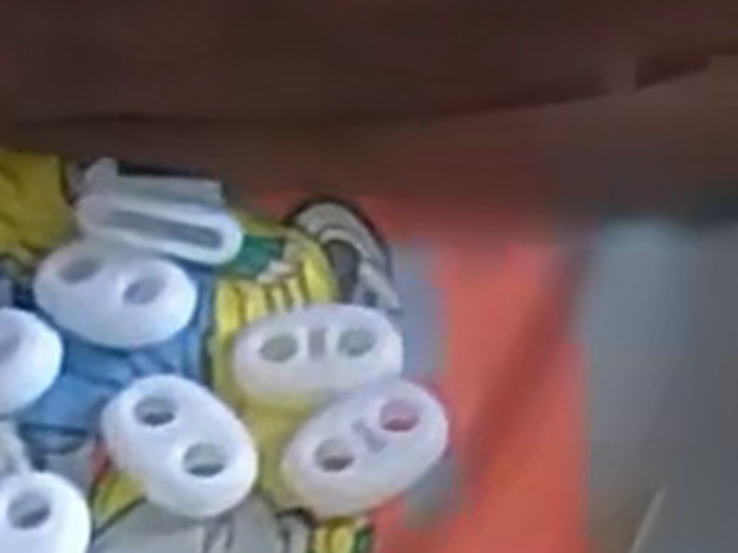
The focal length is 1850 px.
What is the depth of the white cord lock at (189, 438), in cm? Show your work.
Edge pixels: (124, 388), (237, 507)
Physical size ≈ 2.1 cm
Apparent size = √((237 - 124)² + (507 - 388)²) = 164 px
Depth = focal length · physical size / apparent size = 1850 · 2.1 / 164 = 23.7 cm
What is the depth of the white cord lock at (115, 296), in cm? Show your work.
Edge pixels: (35, 271), (190, 323)
Physical size ≈ 2.2 cm
Apparent size = √((190 - 35)² + (323 - 271)²) = 163 px
Depth = focal length · physical size / apparent size = 1850 · 2.2 / 163 = 25.0 cm
